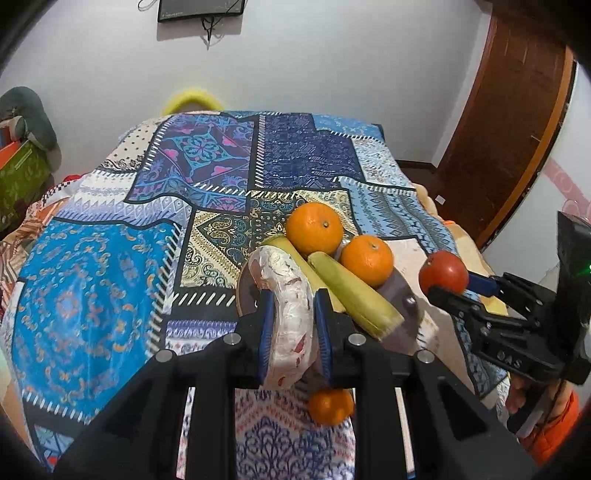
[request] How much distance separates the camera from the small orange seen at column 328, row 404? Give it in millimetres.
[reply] ~139 mm
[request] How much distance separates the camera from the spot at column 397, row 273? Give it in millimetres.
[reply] ~263 mm
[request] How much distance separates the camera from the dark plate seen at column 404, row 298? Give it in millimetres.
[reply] ~235 mm
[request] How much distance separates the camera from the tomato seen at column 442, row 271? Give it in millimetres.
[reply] ~161 mm
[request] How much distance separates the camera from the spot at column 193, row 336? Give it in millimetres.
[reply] ~176 mm
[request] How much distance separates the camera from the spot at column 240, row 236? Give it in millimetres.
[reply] ~280 mm
